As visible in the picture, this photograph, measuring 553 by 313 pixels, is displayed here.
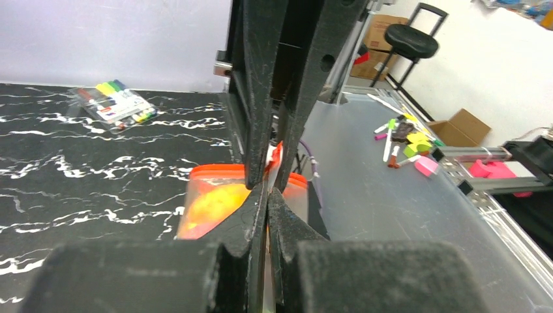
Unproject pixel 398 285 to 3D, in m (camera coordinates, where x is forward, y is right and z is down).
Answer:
(0.031, 0.014, 0.014)

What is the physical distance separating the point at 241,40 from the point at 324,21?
0.051m

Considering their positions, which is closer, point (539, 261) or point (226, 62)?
point (226, 62)

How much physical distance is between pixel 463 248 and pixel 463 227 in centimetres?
6.1

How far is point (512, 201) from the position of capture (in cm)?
76.4

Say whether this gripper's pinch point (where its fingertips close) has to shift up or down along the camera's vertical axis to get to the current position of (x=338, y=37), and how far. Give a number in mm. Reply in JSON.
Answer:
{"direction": "up", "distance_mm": 83}

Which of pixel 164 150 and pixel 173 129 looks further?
pixel 173 129

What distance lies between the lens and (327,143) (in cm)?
66.4

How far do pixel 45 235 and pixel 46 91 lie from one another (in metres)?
0.340

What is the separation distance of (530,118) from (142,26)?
228.4 centimetres

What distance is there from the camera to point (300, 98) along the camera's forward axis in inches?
6.25

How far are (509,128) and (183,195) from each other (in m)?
2.294

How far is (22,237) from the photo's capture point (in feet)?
1.192

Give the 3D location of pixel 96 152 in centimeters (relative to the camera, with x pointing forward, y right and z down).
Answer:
(48.6, -30.5, -1.2)

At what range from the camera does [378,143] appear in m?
0.713

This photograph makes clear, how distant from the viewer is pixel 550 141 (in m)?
0.729

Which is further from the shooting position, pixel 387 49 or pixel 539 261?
pixel 387 49

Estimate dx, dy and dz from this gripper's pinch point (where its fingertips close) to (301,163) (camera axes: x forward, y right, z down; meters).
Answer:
(0.437, 0.064, -0.010)

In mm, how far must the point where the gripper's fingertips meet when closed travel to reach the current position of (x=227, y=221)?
53

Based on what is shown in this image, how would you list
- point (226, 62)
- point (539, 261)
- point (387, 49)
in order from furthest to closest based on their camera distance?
point (387, 49)
point (539, 261)
point (226, 62)

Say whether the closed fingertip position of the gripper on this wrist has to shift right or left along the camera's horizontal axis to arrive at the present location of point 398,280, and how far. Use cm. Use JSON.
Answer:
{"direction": "right", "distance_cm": 1.6}

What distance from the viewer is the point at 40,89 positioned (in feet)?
1.844

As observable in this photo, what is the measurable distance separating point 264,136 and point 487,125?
2.424 meters

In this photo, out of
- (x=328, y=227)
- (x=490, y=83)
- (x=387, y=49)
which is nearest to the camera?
(x=328, y=227)

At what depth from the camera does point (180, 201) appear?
1.501 feet

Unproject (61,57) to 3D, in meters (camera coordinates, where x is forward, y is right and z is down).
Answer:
(0.583, -0.439, -0.213)

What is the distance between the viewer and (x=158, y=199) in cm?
45.1
